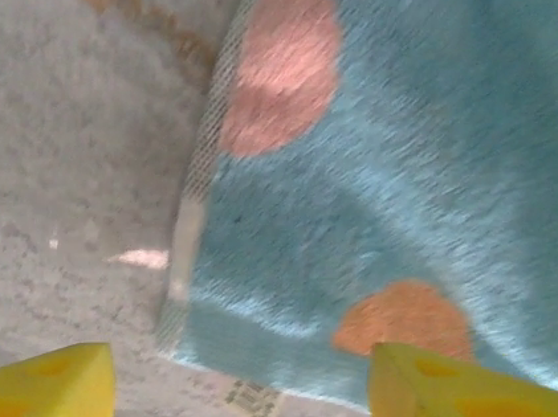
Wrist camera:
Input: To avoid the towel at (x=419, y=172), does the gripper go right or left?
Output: Left.
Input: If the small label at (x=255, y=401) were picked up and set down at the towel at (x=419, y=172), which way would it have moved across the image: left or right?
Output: Right.
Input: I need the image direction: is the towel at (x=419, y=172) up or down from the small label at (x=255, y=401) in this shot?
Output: Up.
